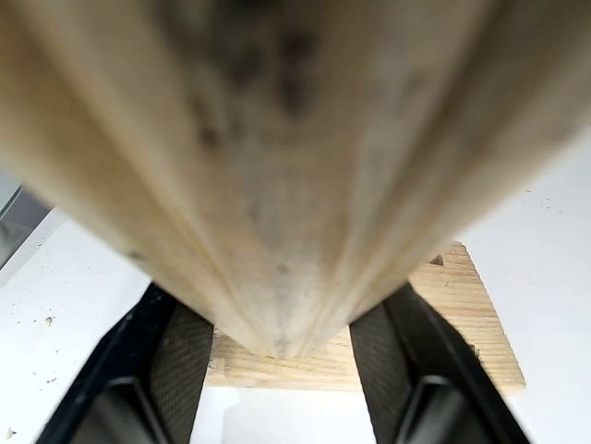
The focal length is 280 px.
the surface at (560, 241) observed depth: 0.32 m
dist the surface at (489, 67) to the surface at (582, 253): 0.41 m
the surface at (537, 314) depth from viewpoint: 0.26 m
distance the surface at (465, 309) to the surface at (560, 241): 0.26 m
